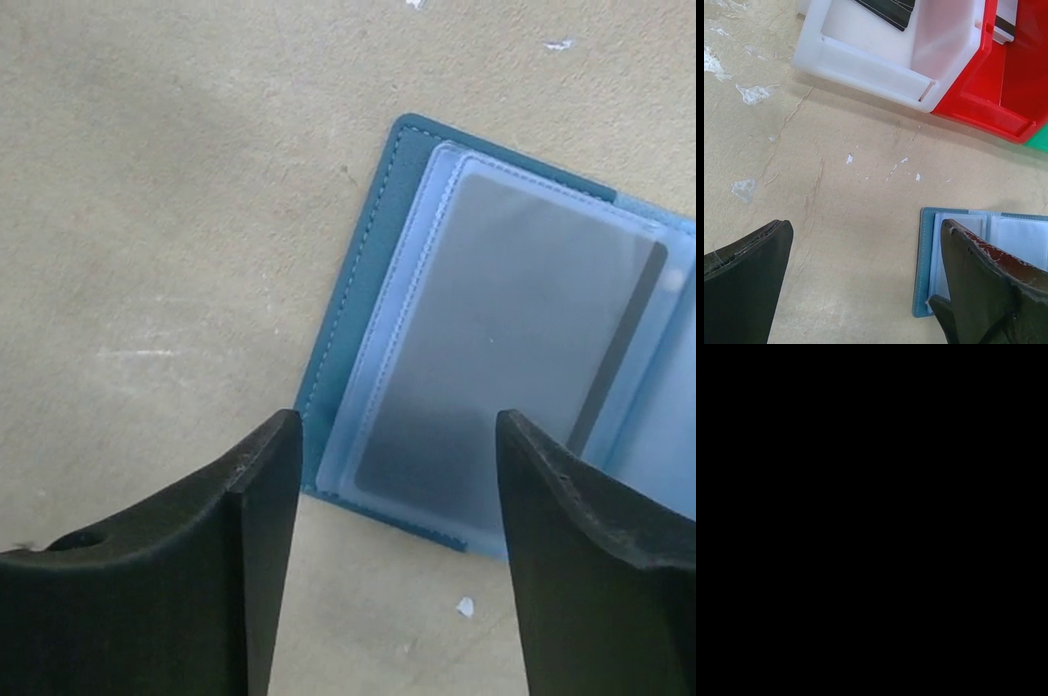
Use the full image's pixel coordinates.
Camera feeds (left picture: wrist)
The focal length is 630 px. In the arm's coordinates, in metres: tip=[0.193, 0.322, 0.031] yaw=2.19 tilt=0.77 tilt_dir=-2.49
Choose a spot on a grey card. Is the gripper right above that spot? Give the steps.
Grey card: pixel (503, 333)
Going straight down, the gripper lands at: (402, 404)
Error right in the image ≈ 0.026 m
Error up in the image ≈ 0.019 m
Image right, in the arm's axes = (cos(yaw), sin(yaw)) = (cos(2.19), sin(2.19)) = (-0.580, 0.814)
Image up, in the arm's axes = (-sin(yaw), cos(yaw)) = (-0.814, -0.580)
Move = error right × image right + error up × image up = 0.026 × (-0.580, 0.814) + 0.019 × (-0.814, -0.580) = (-0.031, 0.010) m
New position = tip + move = (0.193, 0.322) + (-0.031, 0.010) = (0.162, 0.332) m
Distance to move = √((-0.031)² + 0.010²) = 0.033 m
Lined up (within 0.02 m)? 0.033 ≥ 0.02, so no
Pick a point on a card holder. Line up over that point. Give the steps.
Card holder: pixel (663, 378)
Going straight down, the gripper lands at: (402, 404)
Error right in the image ≈ 0.068 m
Error up in the image ≈ 0.008 m
Image right, in the arm's axes = (cos(yaw), sin(yaw)) = (cos(2.19), sin(2.19)) = (-0.580, 0.814)
Image up, in the arm's axes = (-sin(yaw), cos(yaw)) = (-0.814, -0.580)
Move = error right × image right + error up × image up = 0.068 × (-0.580, 0.814) + 0.008 × (-0.814, -0.580) = (-0.046, 0.051) m
New position = tip + move = (0.193, 0.322) + (-0.046, 0.051) = (0.147, 0.373) m
Distance to move = √((-0.046)² + 0.051²) = 0.069 m
Lined up to begin with (within 0.02 m)? 0.069 ≥ 0.02, so no
